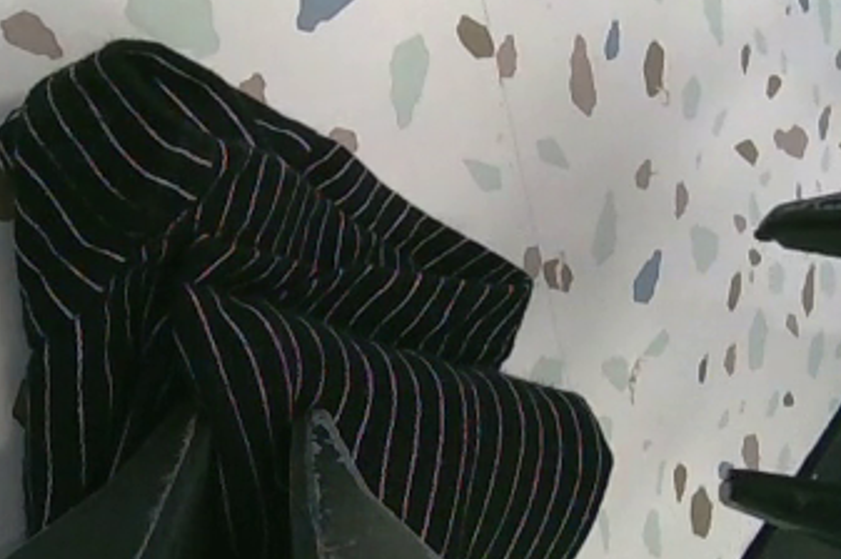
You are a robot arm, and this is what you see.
The remaining forward travel before the fingers are even with the striped fabric at (x=215, y=258) is 0.02 m.
